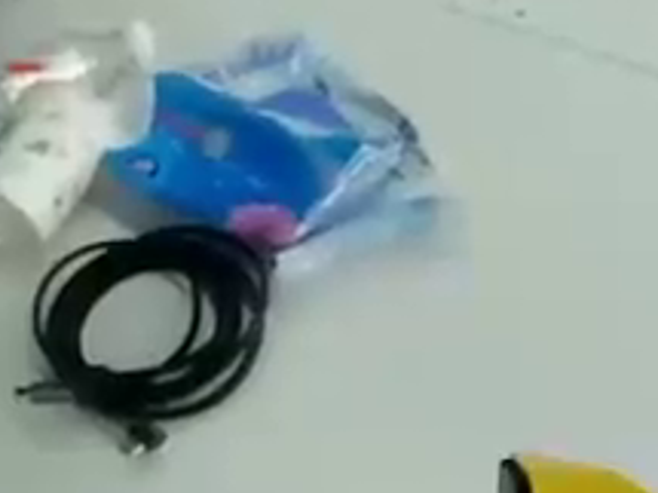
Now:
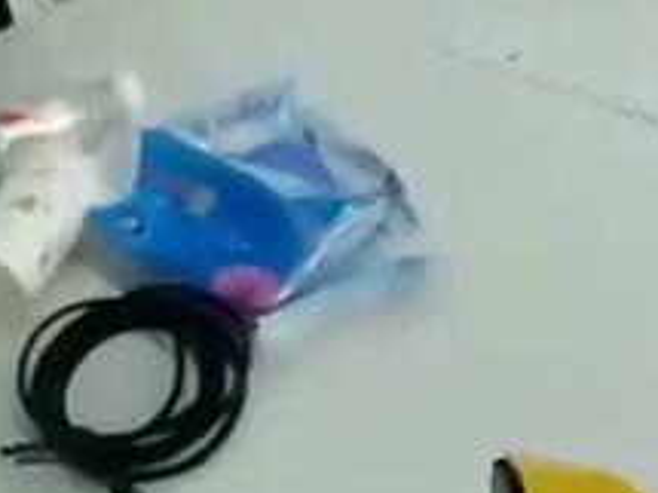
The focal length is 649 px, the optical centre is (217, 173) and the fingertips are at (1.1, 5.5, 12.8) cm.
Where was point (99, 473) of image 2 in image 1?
[116, 411]
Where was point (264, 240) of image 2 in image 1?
[281, 179]
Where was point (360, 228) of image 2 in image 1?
[376, 168]
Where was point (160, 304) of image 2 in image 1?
[176, 246]
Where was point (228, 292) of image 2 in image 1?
[244, 230]
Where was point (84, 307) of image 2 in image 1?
[99, 249]
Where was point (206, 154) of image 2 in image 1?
[221, 97]
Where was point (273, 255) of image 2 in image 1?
[290, 194]
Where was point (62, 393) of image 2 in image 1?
[78, 333]
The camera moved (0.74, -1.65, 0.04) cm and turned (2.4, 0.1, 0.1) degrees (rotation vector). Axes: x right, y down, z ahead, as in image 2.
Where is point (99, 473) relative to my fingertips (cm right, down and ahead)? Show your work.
Match in image 1: (116, 411)
Lens distortion: too large to triangulate
Estimated depth ≈ 24.4 cm
Right of the camera ≈ -4.9 cm
Down from the camera ≈ 12.4 cm
From the fingertips = (right, down, depth) - fingertips = (-4.9, 12.4, 24.4) - (1.1, 5.5, 12.8) = (-6.0, 6.9, 11.6) cm
Would the fingertips close on that exact spot? no
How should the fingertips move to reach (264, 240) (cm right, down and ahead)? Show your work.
Match in image 1: (281, 179)
Lens distortion: small
With the camera's turn undone = (281, 179) rotated by (-2.4, -0.1, -0.1) degrees = (280, 206)
Disparity in y = 206 - 240 = -34 px
Pixels from centre = 206 - 173 = 33 px
Depth = (focal length · move down - pixels from centre · move ahead) / disparity = (649 · (-1.65) - 33 · 0.04) / (-34) = (-1070.85 - 1.32) / (-34) = -1072.17 / (-34) = 31.5 cm
Right of the camera = (x - centre x) · depth / focal length = (264 - 217) · 31.5 / 649 = 2.3 cm
Down from the camera = (y - centre y) · depth / focal length = (240 - 173) · 31.5 / 649 = 3.3 cm
From the fingertips = (right, down, depth) - fingertips = (2.3, 3.3, 31.5) - (1.1, 5.5, 12.8) = (1.2, -2.2, 18.7) cm
Would the fingertips close on that exact spot? no
